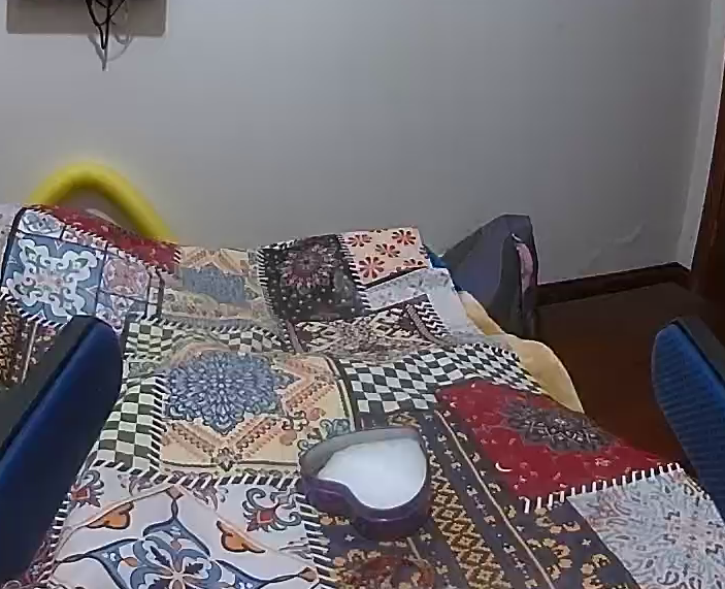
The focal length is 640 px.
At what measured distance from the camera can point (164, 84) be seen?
1.48 m

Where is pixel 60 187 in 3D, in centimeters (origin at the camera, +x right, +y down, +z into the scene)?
(-76.9, -23.8, 146.9)

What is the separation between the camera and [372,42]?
1591mm

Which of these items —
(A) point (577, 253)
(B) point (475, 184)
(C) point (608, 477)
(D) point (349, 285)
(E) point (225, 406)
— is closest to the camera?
(C) point (608, 477)

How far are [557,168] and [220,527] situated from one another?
1.76m

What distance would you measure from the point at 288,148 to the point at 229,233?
28.4cm

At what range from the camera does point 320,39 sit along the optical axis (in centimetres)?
154.6

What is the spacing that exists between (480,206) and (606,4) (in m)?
0.78

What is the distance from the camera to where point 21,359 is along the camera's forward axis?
0.65 meters

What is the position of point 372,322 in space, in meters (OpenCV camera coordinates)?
(0.015, 0.041, 0.939)

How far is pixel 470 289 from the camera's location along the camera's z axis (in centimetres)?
172.0

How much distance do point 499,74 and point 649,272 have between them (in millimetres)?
1054

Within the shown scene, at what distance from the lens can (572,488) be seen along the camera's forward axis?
0.48m

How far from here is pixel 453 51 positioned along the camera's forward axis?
166.9cm

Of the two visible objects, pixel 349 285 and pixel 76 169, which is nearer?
pixel 349 285

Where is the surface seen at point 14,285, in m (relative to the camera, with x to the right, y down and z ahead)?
(-0.434, 0.010, 0.714)

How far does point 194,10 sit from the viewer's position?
1419 millimetres

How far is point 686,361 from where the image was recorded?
10.1 centimetres

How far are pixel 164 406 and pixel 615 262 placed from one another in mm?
1997

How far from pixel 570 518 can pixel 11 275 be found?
67.7 centimetres

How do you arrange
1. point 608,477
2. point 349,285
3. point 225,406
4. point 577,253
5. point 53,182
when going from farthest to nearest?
point 577,253
point 53,182
point 349,285
point 225,406
point 608,477

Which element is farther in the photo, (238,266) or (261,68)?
(261,68)

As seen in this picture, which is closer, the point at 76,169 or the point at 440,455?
the point at 440,455
